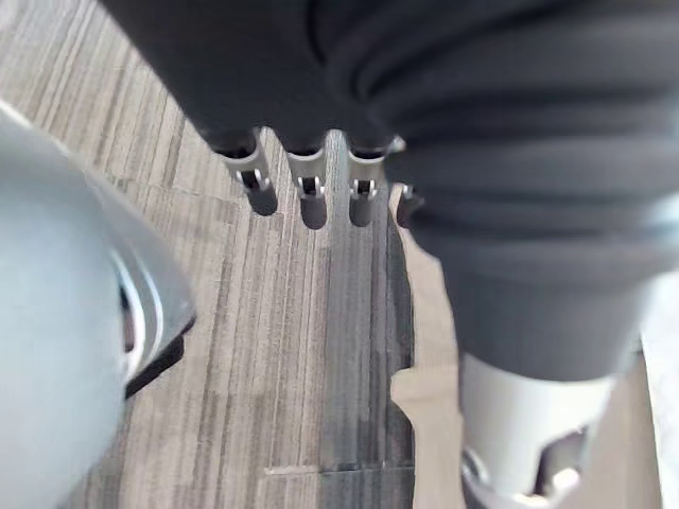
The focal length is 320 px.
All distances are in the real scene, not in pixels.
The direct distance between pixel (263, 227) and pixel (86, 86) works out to 0.32 m.
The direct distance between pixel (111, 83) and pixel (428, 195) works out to 0.61 m.
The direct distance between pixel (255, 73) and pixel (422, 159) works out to 0.04 m.
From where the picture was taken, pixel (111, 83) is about 0.48 m away.
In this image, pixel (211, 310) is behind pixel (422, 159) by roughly 0.43 m.
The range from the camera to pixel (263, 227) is 0.54 m.
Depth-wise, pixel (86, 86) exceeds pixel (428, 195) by 0.40 m.
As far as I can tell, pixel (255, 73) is 0.07 m from the camera.
